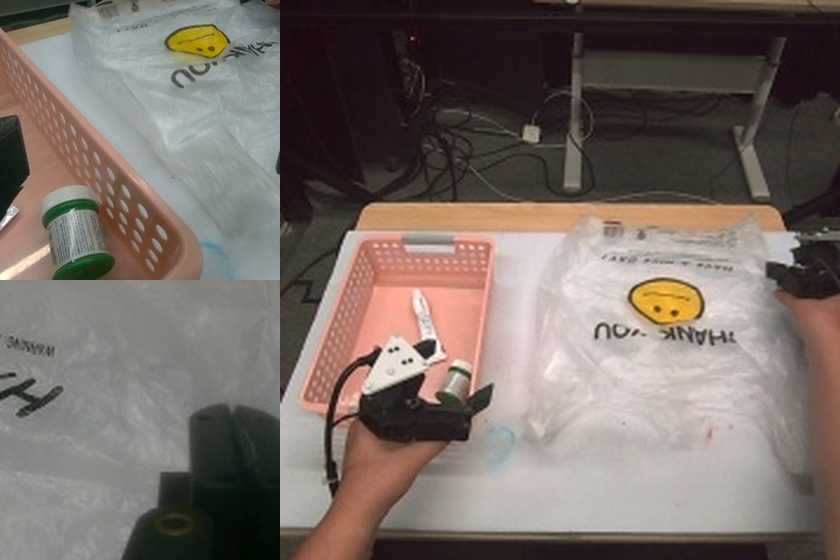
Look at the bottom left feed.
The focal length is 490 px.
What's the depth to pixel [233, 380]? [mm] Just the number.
142
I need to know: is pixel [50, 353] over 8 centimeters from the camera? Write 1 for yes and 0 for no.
1
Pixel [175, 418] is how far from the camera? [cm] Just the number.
13.9
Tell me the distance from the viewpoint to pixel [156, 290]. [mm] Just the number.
172
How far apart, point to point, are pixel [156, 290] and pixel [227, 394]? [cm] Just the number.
5.3
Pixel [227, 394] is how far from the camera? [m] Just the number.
0.139
